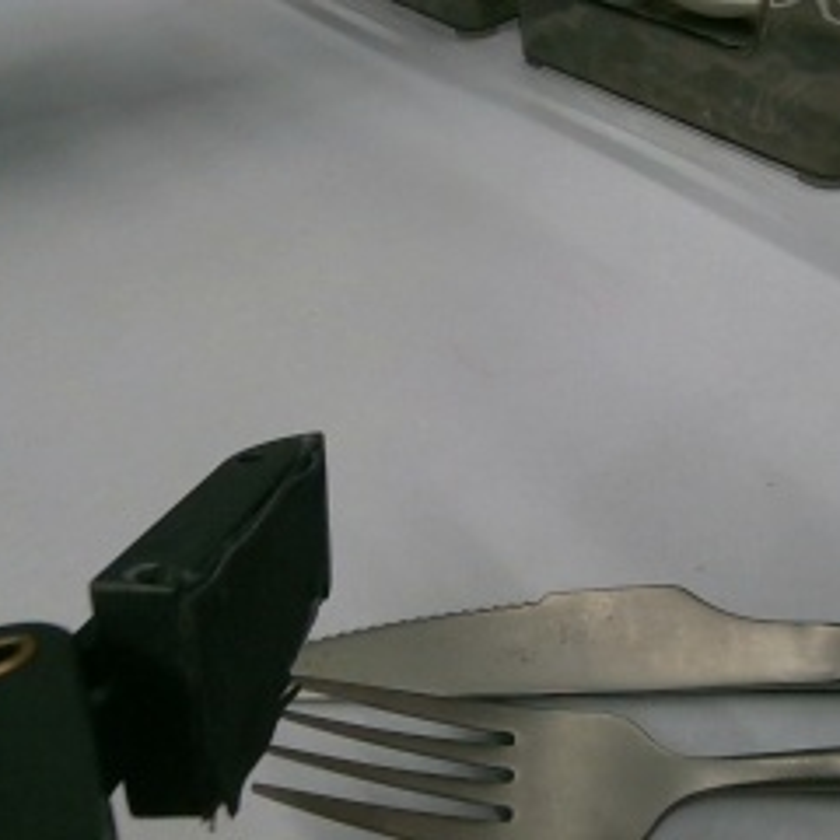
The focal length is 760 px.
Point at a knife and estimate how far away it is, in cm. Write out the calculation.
Pixel: (638, 638)
Edge pixels: (618, 590), (619, 691)
Span in pixels = sqrt((619 - 618)^2 + (691 - 590)^2) = 101 px
Actual span: about 1.9 cm
Depth = focal length * actual span / span in pixels = 760 * 1.9 / 101 = 14.3 cm
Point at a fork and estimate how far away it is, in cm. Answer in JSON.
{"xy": [558, 754], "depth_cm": 12.5}
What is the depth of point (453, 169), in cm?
25.4
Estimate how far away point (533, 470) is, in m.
0.166
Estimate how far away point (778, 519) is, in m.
0.152
